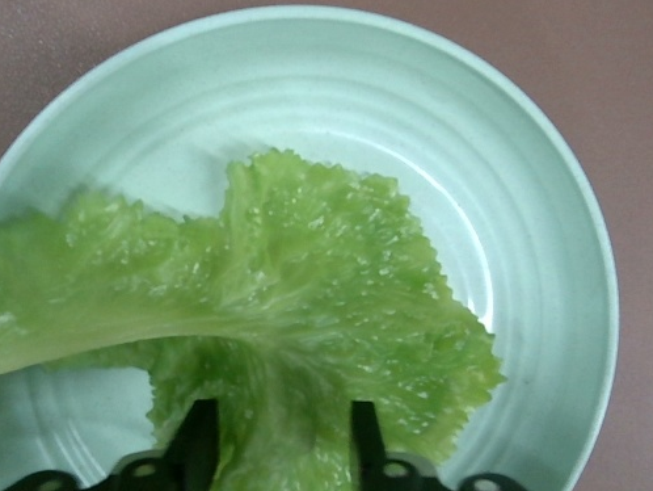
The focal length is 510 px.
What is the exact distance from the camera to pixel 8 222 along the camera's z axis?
0.126 metres

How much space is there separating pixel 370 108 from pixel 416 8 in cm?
4.1

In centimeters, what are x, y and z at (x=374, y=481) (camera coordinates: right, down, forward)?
(1.1, 5.4, 11.5)

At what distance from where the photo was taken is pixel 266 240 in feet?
0.463

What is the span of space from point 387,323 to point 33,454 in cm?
10.9

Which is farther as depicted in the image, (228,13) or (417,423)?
(417,423)

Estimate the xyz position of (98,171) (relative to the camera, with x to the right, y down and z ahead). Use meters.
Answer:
(-0.063, -0.020, 0.139)

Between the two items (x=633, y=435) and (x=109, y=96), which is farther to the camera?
(x=633, y=435)

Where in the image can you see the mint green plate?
(521, 197)

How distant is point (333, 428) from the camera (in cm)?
14.4

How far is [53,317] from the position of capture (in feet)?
0.406

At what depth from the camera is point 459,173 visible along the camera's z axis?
0.165 m

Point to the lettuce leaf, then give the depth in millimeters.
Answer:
[286, 317], 142 millimeters

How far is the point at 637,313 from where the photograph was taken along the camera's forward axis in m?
0.201

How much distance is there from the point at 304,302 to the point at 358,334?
0.019 metres

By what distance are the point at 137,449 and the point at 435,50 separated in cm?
15.0

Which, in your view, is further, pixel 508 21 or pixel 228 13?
pixel 508 21

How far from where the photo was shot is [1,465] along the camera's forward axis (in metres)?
0.135

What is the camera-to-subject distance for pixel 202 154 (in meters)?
0.150
